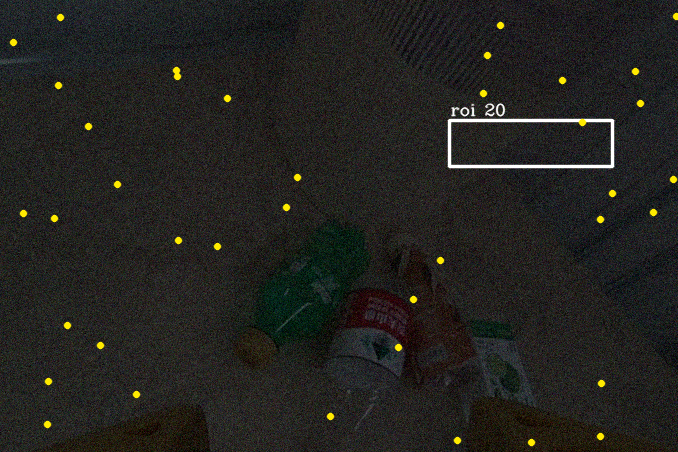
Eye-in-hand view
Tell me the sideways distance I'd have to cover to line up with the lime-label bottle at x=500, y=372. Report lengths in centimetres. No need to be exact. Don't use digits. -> sixteen centimetres to the right
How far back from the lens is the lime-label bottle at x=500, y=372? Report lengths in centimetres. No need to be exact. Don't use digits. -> forty-four centimetres
